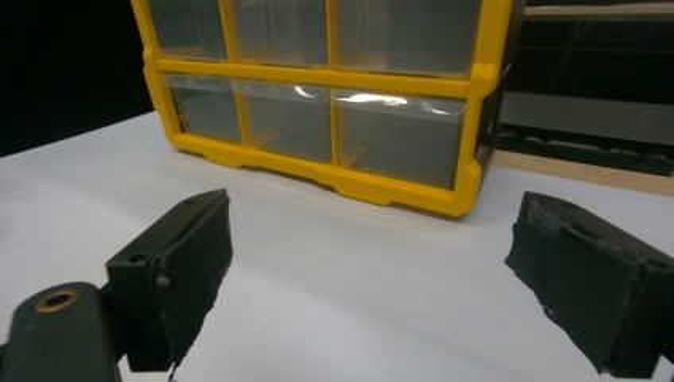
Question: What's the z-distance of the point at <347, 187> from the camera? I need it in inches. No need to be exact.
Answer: That's 14 in.

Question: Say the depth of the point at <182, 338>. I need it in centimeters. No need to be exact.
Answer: It's 7 cm away.

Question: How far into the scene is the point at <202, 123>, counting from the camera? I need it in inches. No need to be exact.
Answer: 17 in from the camera.

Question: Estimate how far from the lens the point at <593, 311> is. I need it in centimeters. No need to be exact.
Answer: It's 7 cm away.

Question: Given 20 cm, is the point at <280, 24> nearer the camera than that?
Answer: No

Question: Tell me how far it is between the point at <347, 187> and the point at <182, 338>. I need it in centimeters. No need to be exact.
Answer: Looks like 28 cm.

